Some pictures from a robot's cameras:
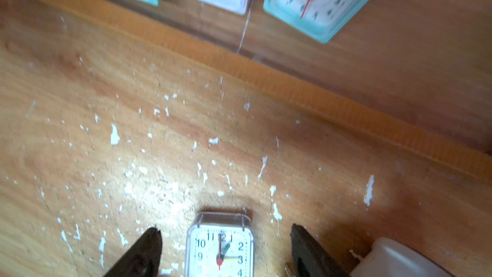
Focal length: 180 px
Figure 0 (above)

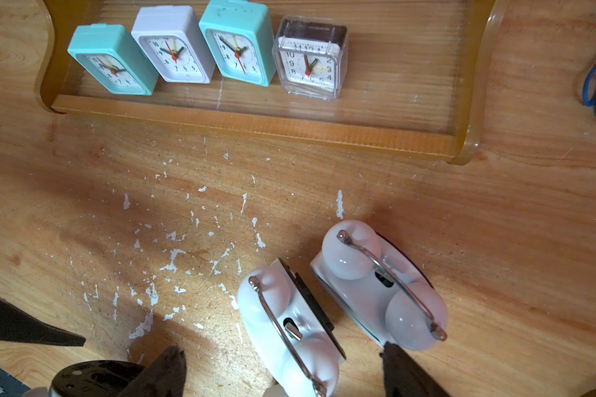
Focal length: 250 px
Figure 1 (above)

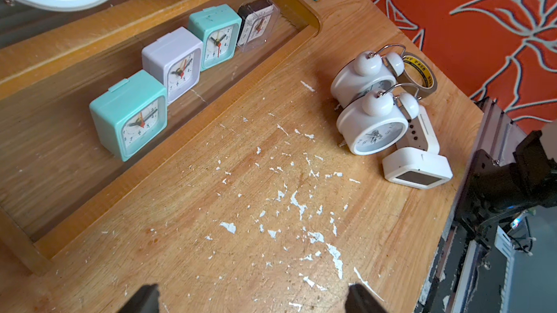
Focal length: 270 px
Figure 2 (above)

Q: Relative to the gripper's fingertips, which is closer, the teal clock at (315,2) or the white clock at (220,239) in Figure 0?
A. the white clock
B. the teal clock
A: A
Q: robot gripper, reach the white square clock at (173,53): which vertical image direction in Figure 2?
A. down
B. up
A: B
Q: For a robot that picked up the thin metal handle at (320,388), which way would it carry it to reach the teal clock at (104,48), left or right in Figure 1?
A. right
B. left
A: B
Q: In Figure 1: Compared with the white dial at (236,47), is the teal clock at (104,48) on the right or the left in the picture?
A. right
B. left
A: B
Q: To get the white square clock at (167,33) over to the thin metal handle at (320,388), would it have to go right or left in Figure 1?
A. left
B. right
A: B
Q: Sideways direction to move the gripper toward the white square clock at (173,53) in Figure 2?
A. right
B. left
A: B
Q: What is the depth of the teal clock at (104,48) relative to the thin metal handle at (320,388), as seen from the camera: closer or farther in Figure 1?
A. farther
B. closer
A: A
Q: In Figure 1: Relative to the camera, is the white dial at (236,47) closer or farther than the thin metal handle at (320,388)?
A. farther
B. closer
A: A
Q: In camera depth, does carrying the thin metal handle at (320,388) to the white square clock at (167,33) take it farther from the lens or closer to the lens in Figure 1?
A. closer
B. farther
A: B
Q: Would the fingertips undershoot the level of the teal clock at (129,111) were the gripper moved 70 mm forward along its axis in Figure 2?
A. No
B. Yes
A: B
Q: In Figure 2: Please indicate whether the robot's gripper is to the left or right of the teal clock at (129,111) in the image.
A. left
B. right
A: B
